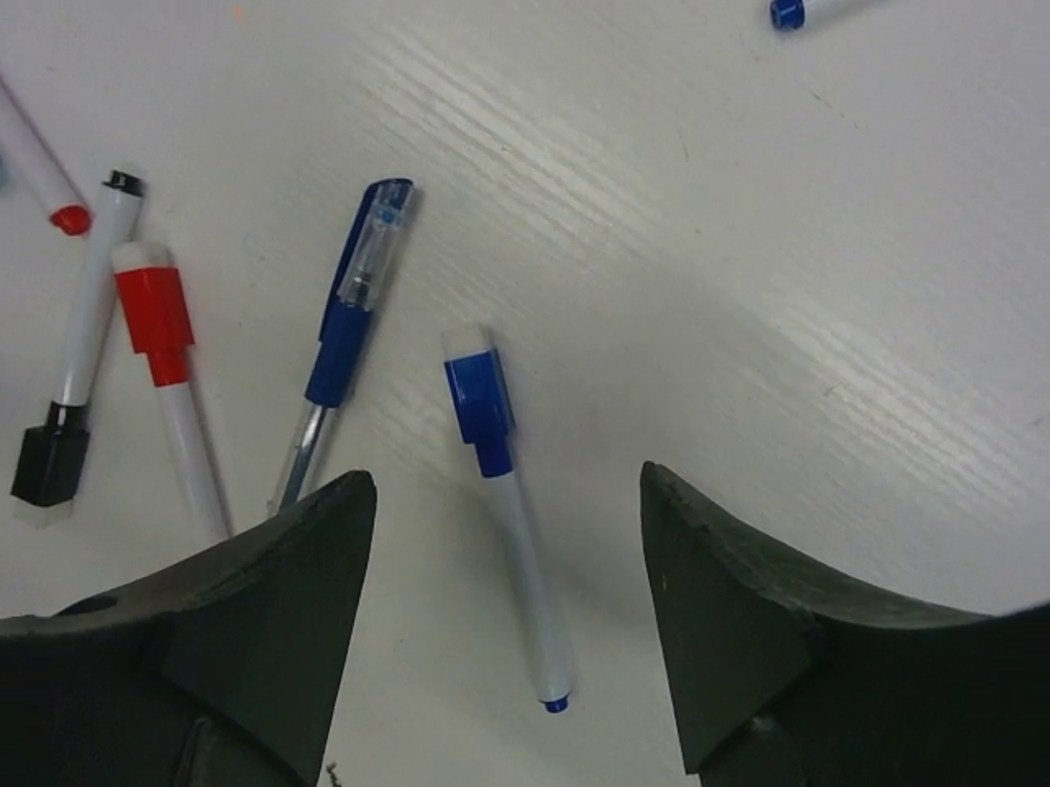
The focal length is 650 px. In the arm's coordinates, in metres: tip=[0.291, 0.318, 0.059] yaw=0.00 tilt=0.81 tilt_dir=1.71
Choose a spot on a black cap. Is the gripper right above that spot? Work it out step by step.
Black cap: at (53, 454)
Spot straight below the gripper: (526, 457)
Error right in the image ≈ -0.143 m
Error up in the image ≈ 0.000 m
Image right, in the arm's axes = (cos(yaw), sin(yaw)) = (cos(0.00), sin(0.00)) = (1.000, 0.000)
Image up, in the arm's axes = (-sin(yaw), cos(yaw)) = (0.000, 1.000)
Move = error right · image right + error up · image up = -0.143 · (1.000, 0.000) + 0.000 · (0.000, 1.000) = (-0.143, 0.000) m
Target = tip + move = (0.291, 0.318) + (-0.143, 0.000) = (0.148, 0.318) m
Length of the move = √((-0.143)² + 0.000²) = 0.143 m
Lined up (within 0.02 m)? 0.143 ≥ 0.02, so no
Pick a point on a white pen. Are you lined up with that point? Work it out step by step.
White pen: at (471, 368)
Spot straight below the gripper: (526, 457)
Error right in the image ≈ -0.012 m
Error up in the image ≈ 0.025 m
Image right, in the arm's axes = (cos(yaw), sin(yaw)) = (cos(0.00), sin(0.00)) = (1.000, 0.000)
Image up, in the arm's axes = (-sin(yaw), cos(yaw)) = (0.000, 1.000)
Move = error right · image right + error up · image up = -0.012 · (1.000, 0.000) + 0.025 · (0.000, 1.000) = (-0.012, 0.025) m
Target = tip + move = (0.291, 0.318) + (-0.012, 0.025) = (0.279, 0.343) m
Length of the move = √((-0.012)² + 0.025²) = 0.028 m
Lined up (within 0.02 m)? 0.028 ≥ 0.02, so no
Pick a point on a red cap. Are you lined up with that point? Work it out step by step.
Red cap: at (151, 291)
Spot straight below the gripper: (526, 457)
Error right in the image ≈ -0.104 m
Error up in the image ≈ 0.048 m
Image right, in the arm's axes = (cos(yaw), sin(yaw)) = (cos(0.00), sin(0.00)) = (1.000, 0.000)
Image up, in the arm's axes = (-sin(yaw), cos(yaw)) = (0.000, 1.000)
Move = error right · image right + error up · image up = -0.104 · (1.000, 0.000) + 0.048 · (0.000, 1.000) = (-0.104, 0.048) m
Target = tip + move = (0.291, 0.318) + (-0.104, 0.048) = (0.187, 0.366) m
Length of the move = √((-0.104)² + 0.048²) = 0.115 m
Lined up (within 0.02 m)? 0.115 ≥ 0.02, so no
